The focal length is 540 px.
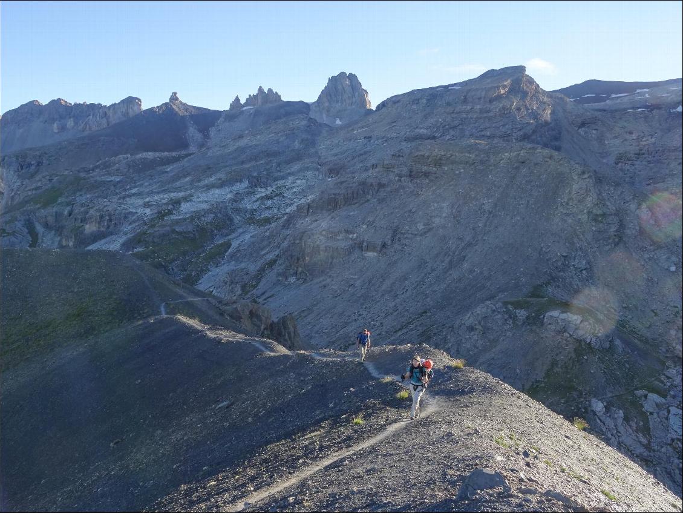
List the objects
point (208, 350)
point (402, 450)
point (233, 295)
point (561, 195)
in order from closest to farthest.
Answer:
1. point (402, 450)
2. point (208, 350)
3. point (561, 195)
4. point (233, 295)

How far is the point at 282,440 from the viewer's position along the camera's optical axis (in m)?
18.6

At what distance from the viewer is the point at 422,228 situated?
67.8 metres

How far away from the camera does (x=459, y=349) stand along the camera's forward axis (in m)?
47.8

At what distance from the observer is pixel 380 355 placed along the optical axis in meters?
27.4

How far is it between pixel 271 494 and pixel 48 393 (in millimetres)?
17079

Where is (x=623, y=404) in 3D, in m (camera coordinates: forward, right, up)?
(39.26, 20.42, -10.74)

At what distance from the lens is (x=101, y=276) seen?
3555 centimetres

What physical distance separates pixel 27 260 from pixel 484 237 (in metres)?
45.8

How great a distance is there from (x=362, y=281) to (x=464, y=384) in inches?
1730

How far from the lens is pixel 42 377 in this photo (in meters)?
27.1

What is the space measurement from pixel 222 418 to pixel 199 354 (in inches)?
247

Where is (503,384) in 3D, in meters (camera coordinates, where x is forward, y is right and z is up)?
(23.27, 6.96, -5.48)

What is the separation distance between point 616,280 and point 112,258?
158 feet

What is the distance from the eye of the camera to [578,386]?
40196 mm

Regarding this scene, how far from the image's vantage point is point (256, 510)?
13.1 m

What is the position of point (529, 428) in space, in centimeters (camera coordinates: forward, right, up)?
(1824, 633, -578)

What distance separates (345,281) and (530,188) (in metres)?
25.2

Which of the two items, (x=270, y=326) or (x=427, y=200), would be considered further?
(x=427, y=200)

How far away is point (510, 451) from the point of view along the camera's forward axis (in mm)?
14815

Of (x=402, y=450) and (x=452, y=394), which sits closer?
(x=402, y=450)

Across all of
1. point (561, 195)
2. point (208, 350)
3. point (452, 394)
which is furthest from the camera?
point (561, 195)

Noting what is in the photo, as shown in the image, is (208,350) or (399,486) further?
(208,350)
